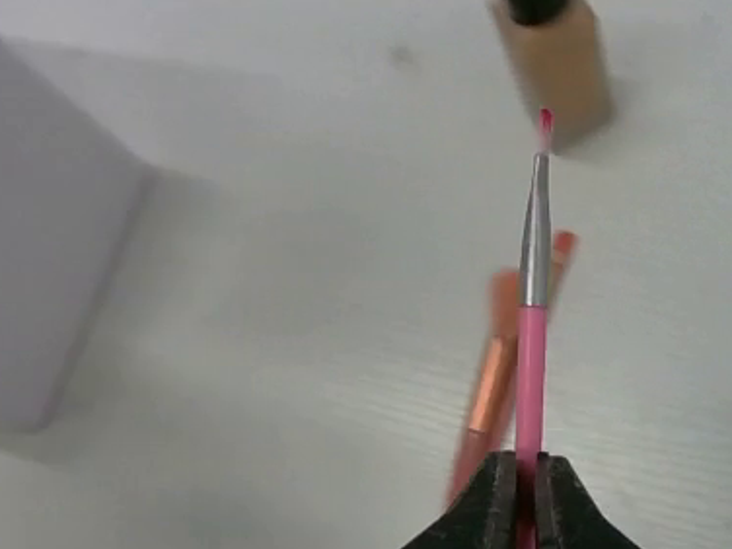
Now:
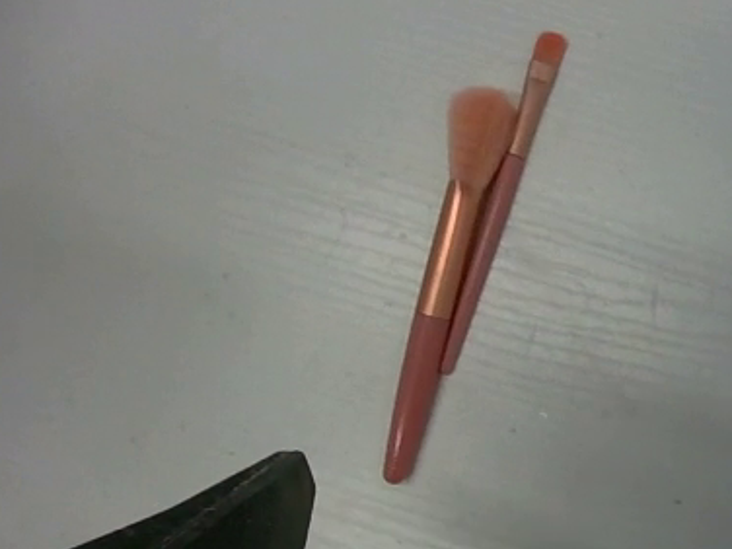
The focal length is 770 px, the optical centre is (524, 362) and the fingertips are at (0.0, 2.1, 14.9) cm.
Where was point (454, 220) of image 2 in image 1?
[494, 363]
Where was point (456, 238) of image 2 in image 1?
[496, 375]
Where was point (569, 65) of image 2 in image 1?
[580, 253]
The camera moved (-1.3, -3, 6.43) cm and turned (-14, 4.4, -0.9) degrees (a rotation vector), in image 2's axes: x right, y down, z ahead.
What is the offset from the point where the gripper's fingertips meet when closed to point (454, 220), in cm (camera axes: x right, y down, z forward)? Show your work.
Same point in image 1: (494, 363)
Lens distortion: small
Without the rotation = (494, 363) rotated by (14, -4.4, 0.9) degrees = (434, 169)
Disparity in y = 169 - 220 = -51 px
Pixels from centre = 169 - 362 = -193 px
Depth = (focal length * move down - pixels from centre * move ahead) / disparity = (770 * (-3) - (-193) * 6.43) / (-51) = (-2310 - (-1240.99)) / (-51) = -1069.01 / (-51) = 21.0 cm
Right of the camera = (x - centre x) * depth / focal length = (454 - 524) * 21.0 / 770 = -1.9 cm
Down from the camera = (y - centre y) * depth / focal length = (220 - 362) * 21.0 / 770 = -3.9 cm
From the fingertips = (right, down, depth) - fingertips = (-1.9, -3.9, 21.0) - (0.0, 2.1, 14.9) = (-1.9, -6.0, 6.1) cm
Between the fingers? no
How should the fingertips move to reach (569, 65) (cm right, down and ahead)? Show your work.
Same point in image 1: (580, 253)
Lens distortion: small
Without the rotation = (580, 253) rotated by (14, -4.4, 0.9) degrees = (526, 51)
Disparity in x = 526 - 569 = -43 px
Pixels from centre = 526 - 524 = 2 px
Depth = (focal length * move right - pixels from centre * move ahead) / disparity = (770 * (-1.3) - 2 * 6.43) / (-43) = (-1001 - 12.86) / (-43) = -1013.86 / (-43) = 23.6 cm
Right of the camera = (x - centre x) * depth / focal length = (569 - 524) * 23.6 / 770 = 1.4 cm
Down from the camera = (y - centre y) * depth / focal length = (65 - 362) * 23.6 / 770 = -9.1 cm
From the fingertips = (right, down, depth) - fingertips = (1.4, -9.1, 23.6) - (0.0, 2.1, 14.9) = (1.4, -11.2, 8.7) cm
Between the fingers? no
